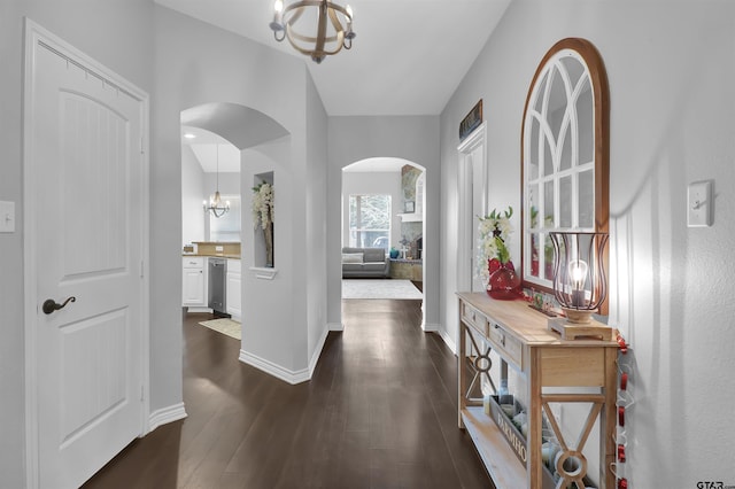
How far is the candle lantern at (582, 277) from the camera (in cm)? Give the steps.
Endpoints: (578, 231), (578, 322)
Actual span ~ 35.7 cm
Span in pixels = 322 - 231 = 91 px
Focal length ~ 400 px
Distance = focal length * actual span / span in pixels = 400 * 35.7 / 91 = 156.9 cm
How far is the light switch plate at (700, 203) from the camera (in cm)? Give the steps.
Endpoints: (700, 181), (700, 227)
Actual span ~ 13.5 cm
Span in pixels = 227 - 181 = 46 px
Distance = focal length * actual span / span in pixels = 400 * 13.5 / 46 = 117.4 cm
